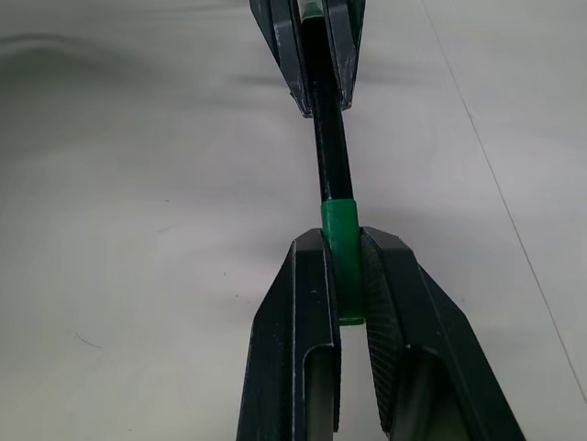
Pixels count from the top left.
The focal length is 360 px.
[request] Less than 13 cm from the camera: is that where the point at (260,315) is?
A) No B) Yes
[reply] B)
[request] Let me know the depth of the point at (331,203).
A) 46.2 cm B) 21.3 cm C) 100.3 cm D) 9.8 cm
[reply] D)
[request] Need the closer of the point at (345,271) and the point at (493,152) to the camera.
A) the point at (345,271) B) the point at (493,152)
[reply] A)
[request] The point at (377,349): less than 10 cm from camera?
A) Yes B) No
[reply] A)
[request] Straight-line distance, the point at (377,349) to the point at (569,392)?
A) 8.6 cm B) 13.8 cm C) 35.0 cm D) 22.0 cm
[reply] D)
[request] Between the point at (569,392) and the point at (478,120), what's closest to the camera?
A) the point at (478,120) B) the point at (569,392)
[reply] B)
